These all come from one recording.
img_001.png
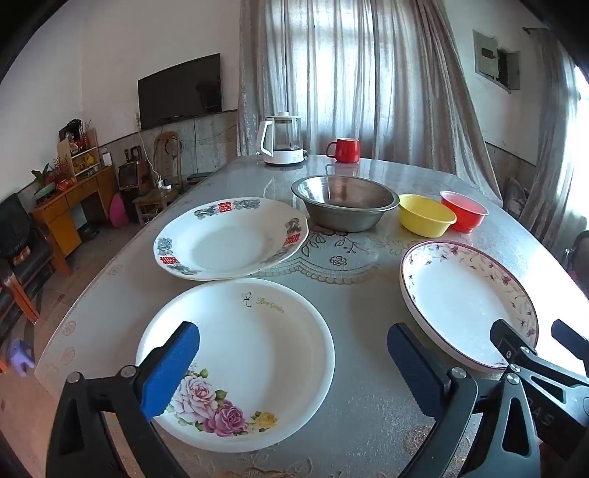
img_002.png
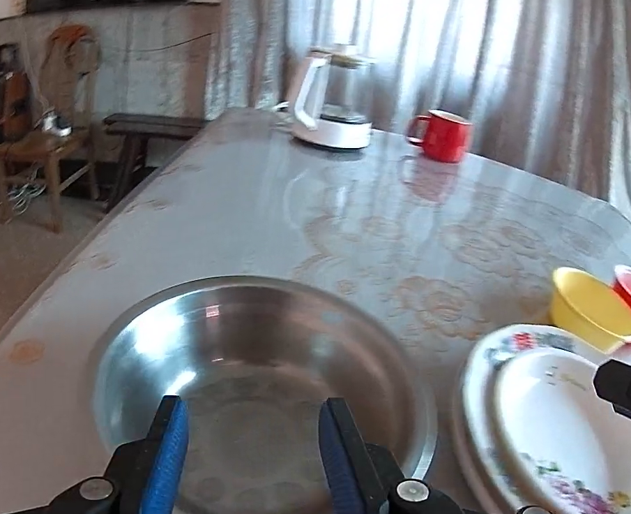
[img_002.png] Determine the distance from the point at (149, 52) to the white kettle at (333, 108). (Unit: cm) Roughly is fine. 156 centimeters
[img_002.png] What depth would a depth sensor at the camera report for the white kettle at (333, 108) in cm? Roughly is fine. 67 centimeters
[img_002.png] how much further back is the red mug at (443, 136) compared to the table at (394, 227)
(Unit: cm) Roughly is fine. 26 centimeters
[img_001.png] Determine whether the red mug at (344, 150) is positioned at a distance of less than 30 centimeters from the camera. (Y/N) N
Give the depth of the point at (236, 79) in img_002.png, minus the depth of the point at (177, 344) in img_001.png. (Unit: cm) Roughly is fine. 170 centimeters
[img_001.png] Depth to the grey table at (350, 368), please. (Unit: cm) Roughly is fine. 15 centimeters
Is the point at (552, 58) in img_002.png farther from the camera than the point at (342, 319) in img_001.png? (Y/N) Y
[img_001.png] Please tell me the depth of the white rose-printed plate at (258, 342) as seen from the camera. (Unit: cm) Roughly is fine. 17 centimeters
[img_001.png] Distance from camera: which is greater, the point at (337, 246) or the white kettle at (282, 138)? The white kettle at (282, 138)
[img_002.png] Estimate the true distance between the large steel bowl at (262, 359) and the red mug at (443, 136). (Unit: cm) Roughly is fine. 62 centimeters
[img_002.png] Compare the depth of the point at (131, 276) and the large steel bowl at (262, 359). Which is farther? The point at (131, 276)
